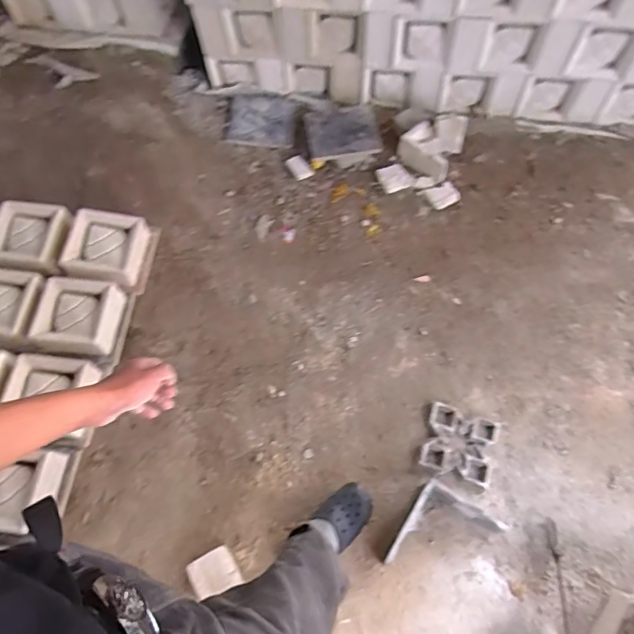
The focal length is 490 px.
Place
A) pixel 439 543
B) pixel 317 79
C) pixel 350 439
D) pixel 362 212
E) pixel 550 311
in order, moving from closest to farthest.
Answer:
pixel 439 543 → pixel 350 439 → pixel 550 311 → pixel 362 212 → pixel 317 79

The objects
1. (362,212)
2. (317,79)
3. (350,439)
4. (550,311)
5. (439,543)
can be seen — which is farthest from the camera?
(317,79)

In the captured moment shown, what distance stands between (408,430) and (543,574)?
0.477 metres

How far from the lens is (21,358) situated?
142.8cm

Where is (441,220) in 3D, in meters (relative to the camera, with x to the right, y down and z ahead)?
(0.443, -0.343, 1.728)

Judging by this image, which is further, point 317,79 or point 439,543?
point 317,79

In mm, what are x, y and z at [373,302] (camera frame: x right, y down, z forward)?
(185, -47, 1588)

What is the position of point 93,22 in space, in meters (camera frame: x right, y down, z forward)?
(-0.949, -1.253, 2.073)

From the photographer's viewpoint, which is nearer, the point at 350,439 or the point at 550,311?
the point at 350,439

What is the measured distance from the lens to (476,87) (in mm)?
1879

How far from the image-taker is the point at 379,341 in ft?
5.018

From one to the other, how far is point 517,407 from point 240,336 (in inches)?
33.87

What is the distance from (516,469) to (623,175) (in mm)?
1160

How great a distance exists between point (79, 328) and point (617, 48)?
2002 millimetres

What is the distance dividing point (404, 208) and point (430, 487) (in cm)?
96.8

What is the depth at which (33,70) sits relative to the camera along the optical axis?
1.840 m

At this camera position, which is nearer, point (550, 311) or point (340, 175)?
point (550, 311)

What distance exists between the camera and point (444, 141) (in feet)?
5.922

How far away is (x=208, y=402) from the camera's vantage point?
4.809 ft

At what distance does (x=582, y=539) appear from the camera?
1.265 meters

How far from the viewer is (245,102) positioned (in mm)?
1982

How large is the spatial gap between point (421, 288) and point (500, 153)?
0.679m

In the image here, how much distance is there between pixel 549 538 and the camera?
48.58 inches
